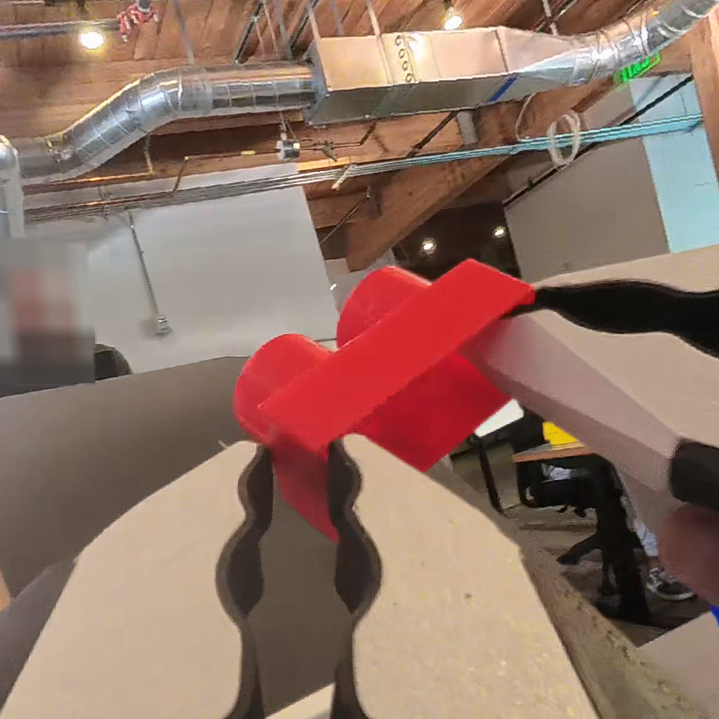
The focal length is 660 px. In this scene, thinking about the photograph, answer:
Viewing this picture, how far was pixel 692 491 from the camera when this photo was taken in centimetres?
11.6

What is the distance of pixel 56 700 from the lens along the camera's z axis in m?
0.064

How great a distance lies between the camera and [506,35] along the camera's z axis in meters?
4.209

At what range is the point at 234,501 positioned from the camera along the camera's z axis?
102mm

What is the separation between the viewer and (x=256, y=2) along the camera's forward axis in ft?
13.423

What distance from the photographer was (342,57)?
366.9 centimetres

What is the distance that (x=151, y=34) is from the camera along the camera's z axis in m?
4.090
